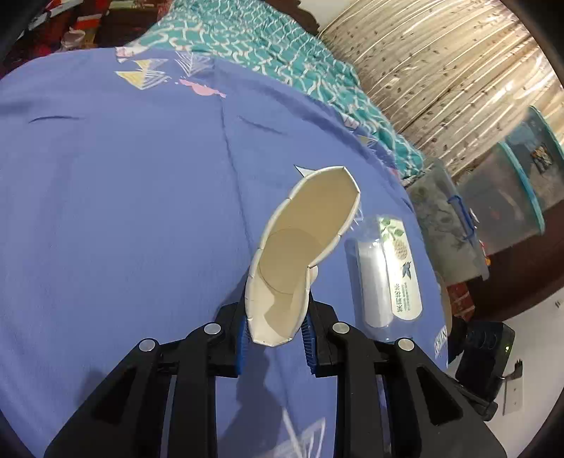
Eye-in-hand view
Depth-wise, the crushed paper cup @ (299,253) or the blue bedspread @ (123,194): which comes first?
In this photo, of the crushed paper cup @ (299,253) and the blue bedspread @ (123,194), the one closer to the camera is the crushed paper cup.
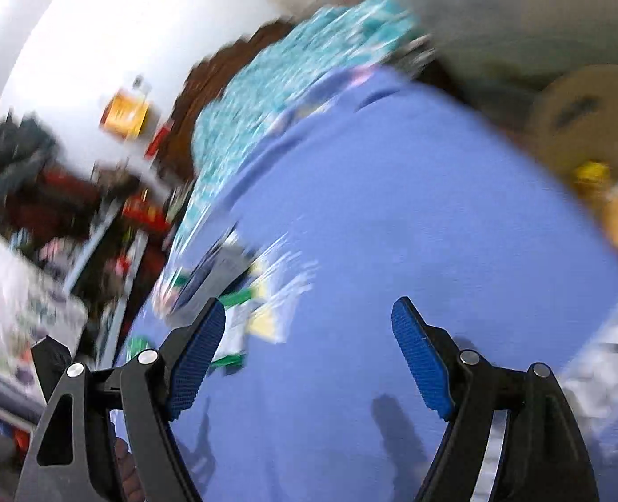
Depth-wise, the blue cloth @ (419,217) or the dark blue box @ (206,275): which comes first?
In this photo, of the blue cloth @ (419,217) and the dark blue box @ (206,275), the one closer to the camera is the blue cloth.
